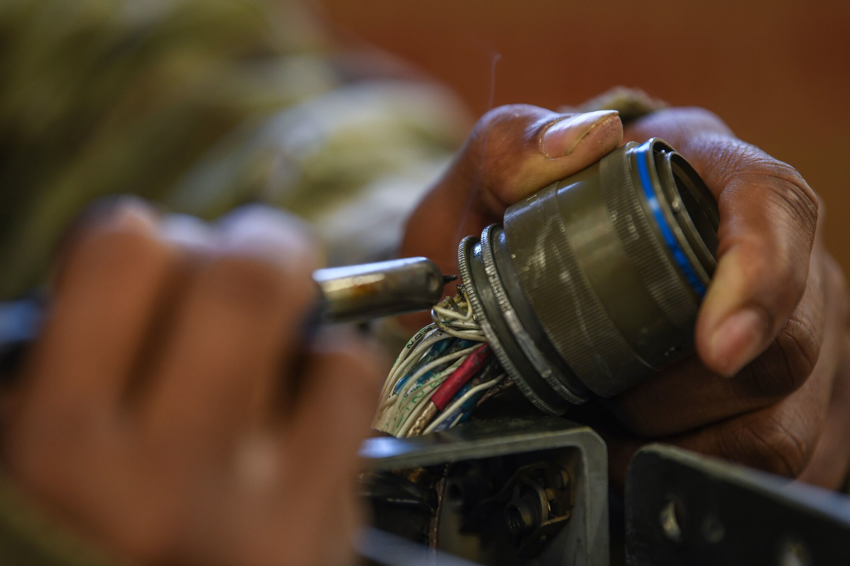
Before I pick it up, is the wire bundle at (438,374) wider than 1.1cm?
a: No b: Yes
b
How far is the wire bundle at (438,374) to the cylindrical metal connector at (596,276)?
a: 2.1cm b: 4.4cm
b
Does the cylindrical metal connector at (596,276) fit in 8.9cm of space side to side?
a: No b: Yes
b
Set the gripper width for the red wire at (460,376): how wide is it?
0.4cm.
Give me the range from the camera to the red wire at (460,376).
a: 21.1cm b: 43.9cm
a
